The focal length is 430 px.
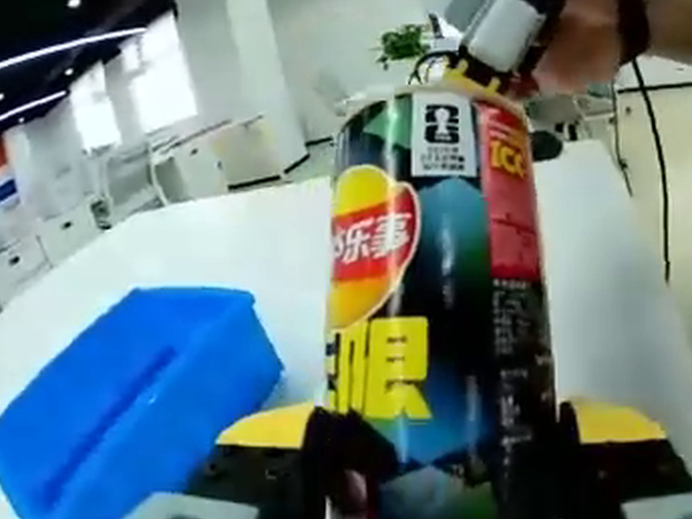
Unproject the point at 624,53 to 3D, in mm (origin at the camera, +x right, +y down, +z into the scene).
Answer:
(161, -121, 189)

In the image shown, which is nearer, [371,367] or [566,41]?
[371,367]

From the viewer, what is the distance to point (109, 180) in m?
2.316

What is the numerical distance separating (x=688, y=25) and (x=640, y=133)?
2986 millimetres

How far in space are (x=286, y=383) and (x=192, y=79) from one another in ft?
15.477

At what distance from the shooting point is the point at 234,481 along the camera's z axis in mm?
75

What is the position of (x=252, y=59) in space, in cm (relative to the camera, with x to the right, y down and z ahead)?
(-102.9, -195.5, 388.4)

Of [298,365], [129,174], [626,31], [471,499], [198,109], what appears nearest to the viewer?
[471,499]

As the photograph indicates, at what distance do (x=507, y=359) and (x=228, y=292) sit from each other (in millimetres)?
256

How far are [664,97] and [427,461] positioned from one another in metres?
4.520

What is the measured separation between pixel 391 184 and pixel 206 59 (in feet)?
15.316

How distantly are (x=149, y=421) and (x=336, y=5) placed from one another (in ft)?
15.442

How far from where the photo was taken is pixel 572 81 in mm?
204

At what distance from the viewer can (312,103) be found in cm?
464.2

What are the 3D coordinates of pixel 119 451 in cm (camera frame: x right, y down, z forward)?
(-12.7, 10.5, 18.9)

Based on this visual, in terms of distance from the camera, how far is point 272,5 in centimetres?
422.5

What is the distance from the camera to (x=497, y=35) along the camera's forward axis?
5.78 inches

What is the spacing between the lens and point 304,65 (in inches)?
174.99

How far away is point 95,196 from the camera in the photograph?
7.499ft

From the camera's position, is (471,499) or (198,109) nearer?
(471,499)

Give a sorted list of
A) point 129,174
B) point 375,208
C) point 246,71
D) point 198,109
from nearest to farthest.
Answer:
point 375,208 < point 129,174 < point 246,71 < point 198,109

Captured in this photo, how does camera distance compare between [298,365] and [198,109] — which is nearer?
[298,365]

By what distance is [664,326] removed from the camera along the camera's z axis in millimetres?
225
